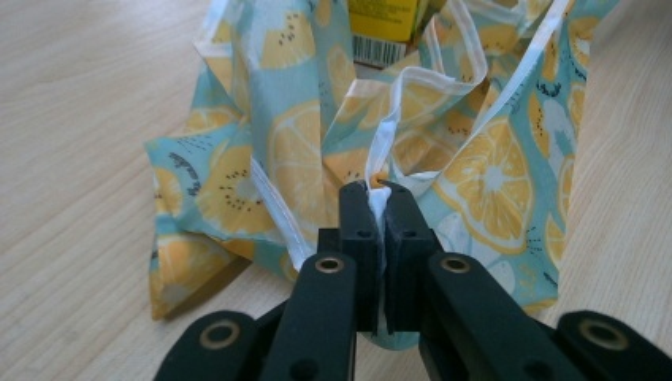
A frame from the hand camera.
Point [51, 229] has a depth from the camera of 6.6 in.
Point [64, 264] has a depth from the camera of 6.3 in.
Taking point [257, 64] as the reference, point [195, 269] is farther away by 0.8 in.
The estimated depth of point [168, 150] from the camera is 6.3 in.
